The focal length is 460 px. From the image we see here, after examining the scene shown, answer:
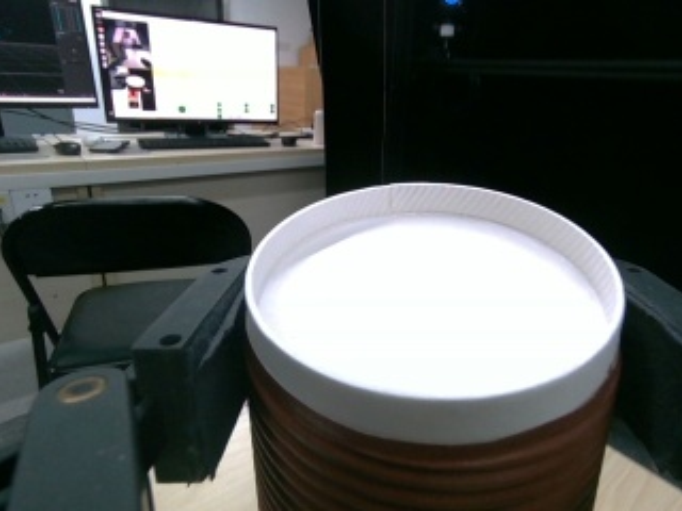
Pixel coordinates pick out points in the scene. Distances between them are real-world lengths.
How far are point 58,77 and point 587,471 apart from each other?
1.867 metres

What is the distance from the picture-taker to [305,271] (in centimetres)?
9.4

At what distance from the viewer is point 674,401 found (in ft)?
0.225

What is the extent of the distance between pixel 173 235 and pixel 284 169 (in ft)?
2.711

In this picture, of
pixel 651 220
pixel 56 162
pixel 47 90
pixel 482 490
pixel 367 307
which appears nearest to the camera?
pixel 482 490

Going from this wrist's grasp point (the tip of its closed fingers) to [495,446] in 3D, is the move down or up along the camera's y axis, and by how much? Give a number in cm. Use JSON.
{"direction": "down", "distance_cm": 1.8}

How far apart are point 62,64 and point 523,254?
184.1 cm

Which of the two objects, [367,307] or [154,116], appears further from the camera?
[154,116]

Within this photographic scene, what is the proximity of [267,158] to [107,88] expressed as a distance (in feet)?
1.894

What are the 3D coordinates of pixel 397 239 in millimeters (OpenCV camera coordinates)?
(13, -4, 108)

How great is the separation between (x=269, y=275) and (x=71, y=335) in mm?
1156

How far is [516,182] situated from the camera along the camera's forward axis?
1.269 metres

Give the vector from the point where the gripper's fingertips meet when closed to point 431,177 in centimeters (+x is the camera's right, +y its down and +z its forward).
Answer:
(28.3, -26.5, 140.3)

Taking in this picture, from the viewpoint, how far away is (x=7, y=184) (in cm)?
123.3

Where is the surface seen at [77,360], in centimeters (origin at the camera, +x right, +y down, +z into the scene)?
(-54.0, 21.8, 99.1)

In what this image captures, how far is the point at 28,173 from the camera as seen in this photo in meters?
1.259

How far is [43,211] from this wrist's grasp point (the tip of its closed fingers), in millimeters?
907

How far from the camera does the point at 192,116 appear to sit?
5.827ft

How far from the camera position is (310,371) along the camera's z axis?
6.4cm

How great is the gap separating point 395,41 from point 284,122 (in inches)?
35.69

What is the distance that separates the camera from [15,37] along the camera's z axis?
1473 millimetres

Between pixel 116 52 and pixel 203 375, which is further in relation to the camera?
pixel 116 52

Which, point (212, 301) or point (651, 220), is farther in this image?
point (651, 220)

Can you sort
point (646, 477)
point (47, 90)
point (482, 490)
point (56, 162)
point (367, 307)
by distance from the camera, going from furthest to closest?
point (47, 90) > point (56, 162) > point (646, 477) > point (367, 307) > point (482, 490)

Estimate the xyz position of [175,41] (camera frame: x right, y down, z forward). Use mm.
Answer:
(-575, -751, 1660)

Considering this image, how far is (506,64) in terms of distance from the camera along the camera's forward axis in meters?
1.210

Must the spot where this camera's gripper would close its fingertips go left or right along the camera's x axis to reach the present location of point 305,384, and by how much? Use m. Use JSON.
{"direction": "left", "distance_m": 0.023}
